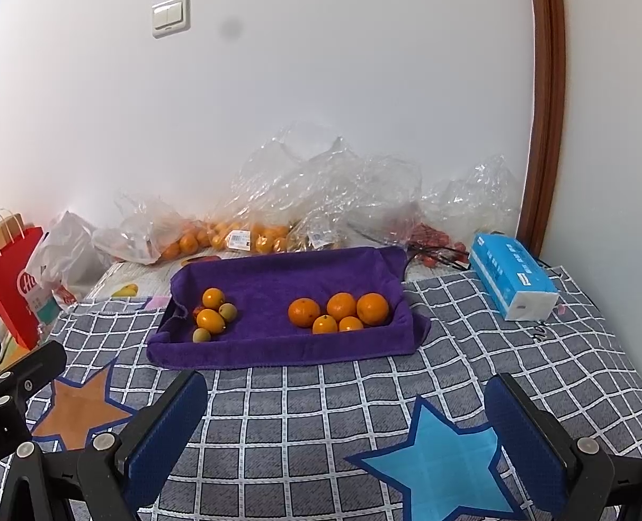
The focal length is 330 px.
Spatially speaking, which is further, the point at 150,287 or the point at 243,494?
the point at 150,287

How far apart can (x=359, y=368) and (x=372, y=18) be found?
61.7 cm

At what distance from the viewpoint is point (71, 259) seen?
60.5cm

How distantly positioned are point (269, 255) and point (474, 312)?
0.335m

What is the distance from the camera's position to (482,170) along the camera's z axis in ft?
1.845

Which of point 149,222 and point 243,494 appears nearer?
point 243,494

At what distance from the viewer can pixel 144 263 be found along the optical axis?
23.18 inches

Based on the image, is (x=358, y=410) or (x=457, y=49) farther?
(x=457, y=49)

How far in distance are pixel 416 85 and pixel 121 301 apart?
2.249ft

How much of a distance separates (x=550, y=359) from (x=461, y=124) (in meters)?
0.493

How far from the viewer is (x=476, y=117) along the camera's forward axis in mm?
585

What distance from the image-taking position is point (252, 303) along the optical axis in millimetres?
480

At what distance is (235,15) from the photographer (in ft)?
1.643

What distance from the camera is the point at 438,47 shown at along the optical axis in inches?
20.50

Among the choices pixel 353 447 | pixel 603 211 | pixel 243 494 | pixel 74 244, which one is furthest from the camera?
pixel 74 244

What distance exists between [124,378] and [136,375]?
0.065 feet

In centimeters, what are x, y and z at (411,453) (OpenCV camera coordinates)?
(8.2, 18.1, 25.9)

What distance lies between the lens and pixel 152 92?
0.572m

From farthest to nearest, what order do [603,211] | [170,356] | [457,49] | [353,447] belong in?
[457,49] → [603,211] → [170,356] → [353,447]

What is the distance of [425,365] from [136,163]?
2.338 feet

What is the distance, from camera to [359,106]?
59.2 cm

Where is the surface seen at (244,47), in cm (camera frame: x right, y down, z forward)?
(-15.8, -42.4, 53.6)

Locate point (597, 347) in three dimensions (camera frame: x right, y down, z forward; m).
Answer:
(0.389, 0.117, 0.325)
